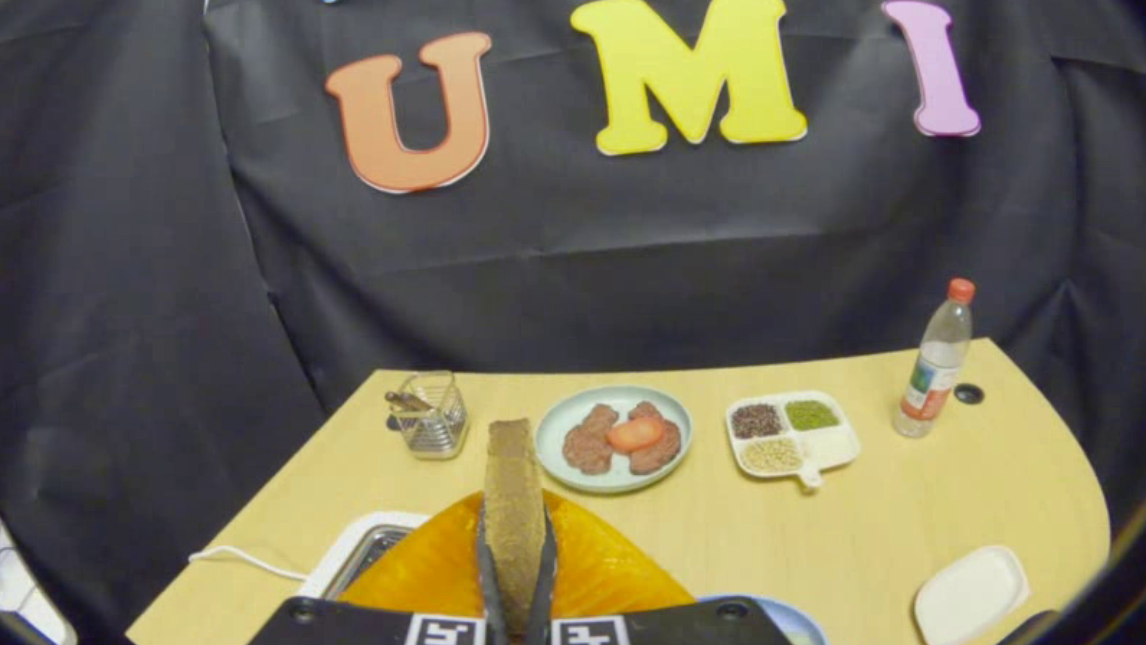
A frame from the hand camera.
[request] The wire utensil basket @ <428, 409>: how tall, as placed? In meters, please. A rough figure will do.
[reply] 0.11 m
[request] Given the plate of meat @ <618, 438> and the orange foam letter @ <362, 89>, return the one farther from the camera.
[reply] The orange foam letter
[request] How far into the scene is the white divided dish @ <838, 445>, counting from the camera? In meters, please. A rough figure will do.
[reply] 0.44 m
